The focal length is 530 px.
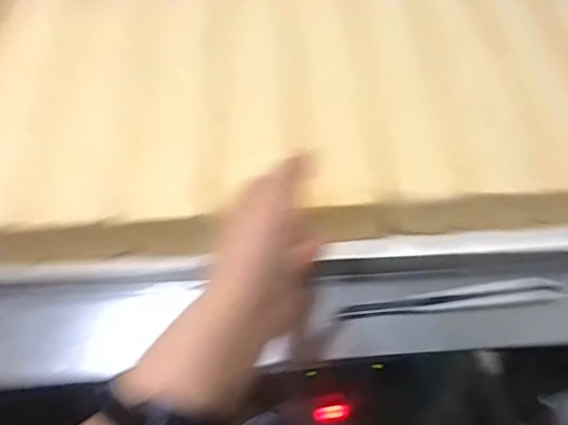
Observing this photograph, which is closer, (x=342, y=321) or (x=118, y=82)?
(x=342, y=321)

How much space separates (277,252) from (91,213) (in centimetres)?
21.9

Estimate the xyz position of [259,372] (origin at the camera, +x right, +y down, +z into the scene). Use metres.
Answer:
(-0.013, 0.091, 0.301)

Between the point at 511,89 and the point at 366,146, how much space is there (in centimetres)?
17.5

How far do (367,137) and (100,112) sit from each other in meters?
0.262

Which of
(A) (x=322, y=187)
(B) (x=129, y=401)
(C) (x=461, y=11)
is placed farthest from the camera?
(C) (x=461, y=11)

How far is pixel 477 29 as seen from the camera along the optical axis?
613 mm

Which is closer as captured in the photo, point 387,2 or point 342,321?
point 342,321

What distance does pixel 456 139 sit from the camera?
51.9 centimetres

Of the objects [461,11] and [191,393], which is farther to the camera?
[461,11]

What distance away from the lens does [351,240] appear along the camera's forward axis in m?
0.500

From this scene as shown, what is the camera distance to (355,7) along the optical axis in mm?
656

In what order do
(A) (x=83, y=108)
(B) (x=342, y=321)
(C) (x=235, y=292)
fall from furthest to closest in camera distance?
1. (A) (x=83, y=108)
2. (B) (x=342, y=321)
3. (C) (x=235, y=292)

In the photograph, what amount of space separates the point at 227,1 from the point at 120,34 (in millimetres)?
126

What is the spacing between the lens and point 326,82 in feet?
1.892

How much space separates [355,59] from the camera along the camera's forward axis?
1.972 feet

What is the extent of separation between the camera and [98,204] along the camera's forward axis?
19.00 inches

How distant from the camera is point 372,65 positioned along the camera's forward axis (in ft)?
1.951

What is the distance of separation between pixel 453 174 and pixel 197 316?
299 millimetres

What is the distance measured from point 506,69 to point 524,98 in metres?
0.048

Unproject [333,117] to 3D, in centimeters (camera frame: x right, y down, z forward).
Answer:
(5.3, -9.5, 54.6)

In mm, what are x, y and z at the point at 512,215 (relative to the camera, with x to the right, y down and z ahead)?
(210, 2, 468)

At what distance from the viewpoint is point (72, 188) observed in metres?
0.496
